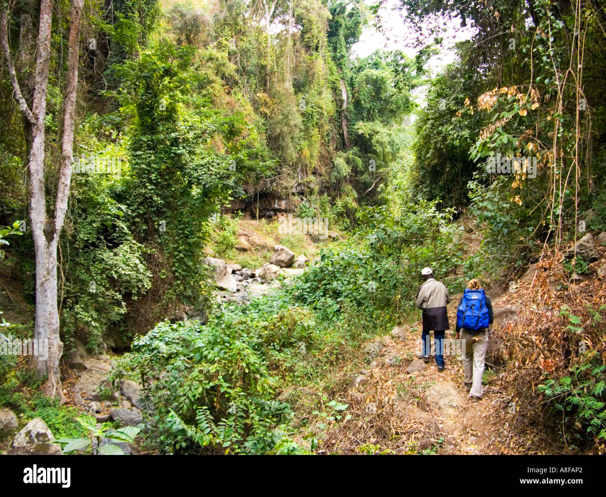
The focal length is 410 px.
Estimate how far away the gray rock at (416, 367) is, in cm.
702.7
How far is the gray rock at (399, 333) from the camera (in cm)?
825.8
